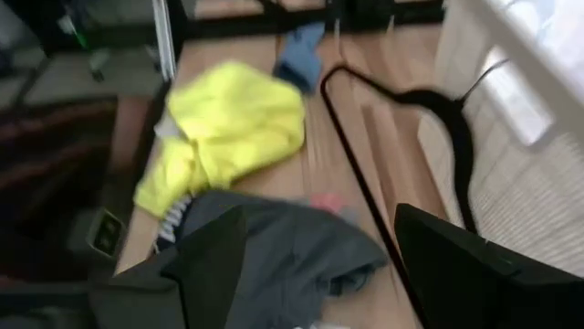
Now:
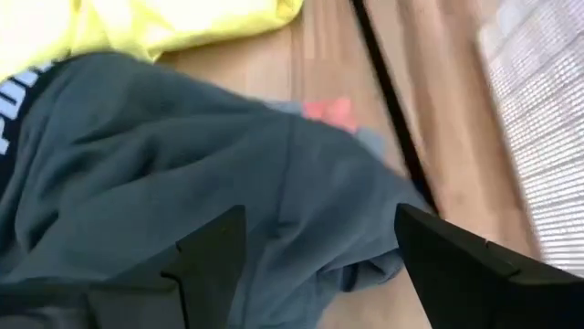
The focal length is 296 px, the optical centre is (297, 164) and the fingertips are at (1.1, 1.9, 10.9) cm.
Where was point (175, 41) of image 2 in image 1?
[238, 172]
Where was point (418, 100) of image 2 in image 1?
[381, 183]
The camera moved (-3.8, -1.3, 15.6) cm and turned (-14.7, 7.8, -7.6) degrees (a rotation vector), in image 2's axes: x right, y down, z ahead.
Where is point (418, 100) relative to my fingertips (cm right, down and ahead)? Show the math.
In image 1: (381, 183)
Lens distortion: small
Without the rotation = (381, 183) rotated by (14.7, -7.8, 7.6) degrees = (341, 115)
Parallax in x = 341 - 418 = -77 px
Pixels from centre = 341 - 297 = 44 px
Depth = (focal length * move right - pixels from centre * move ahead) / parallax = (296 * (-3.8) - 44 * 15.6) / (-77) = (-1124.8 - 686.4) / (-77) = -1811.2 / (-77) = 23.5 cm
Right of the camera = (x - centre x) * depth / focal length = (418 - 297) * 23.5 / 296 = 9.6 cm
Down from the camera = (y - centre y) * depth / focal length = (100 - 164) * 23.5 / 296 = -5.1 cm
From the fingertips = (right, down, depth) - fingertips = (9.6, -5.1, 23.5) - (1.1, 1.9, 10.9) = (8.5, -7.0, 12.6) cm
Between the fingers? no
